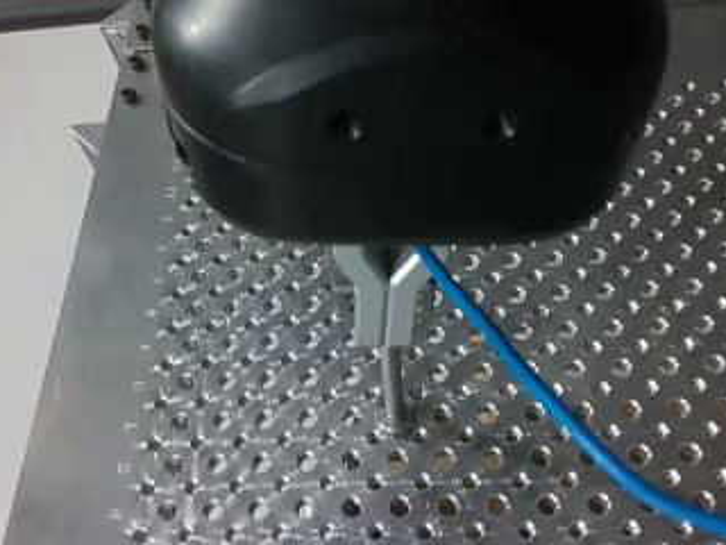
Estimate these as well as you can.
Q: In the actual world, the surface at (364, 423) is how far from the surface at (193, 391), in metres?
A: Straight line: 0.082 metres.
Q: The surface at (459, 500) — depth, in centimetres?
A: I'd say 28.5 centimetres.
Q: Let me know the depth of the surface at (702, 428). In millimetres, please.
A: It's 295 millimetres away.
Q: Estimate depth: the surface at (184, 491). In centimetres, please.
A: Roughly 29.6 centimetres.
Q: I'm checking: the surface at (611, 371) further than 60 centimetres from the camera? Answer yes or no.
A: No
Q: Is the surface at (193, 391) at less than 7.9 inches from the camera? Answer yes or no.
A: No
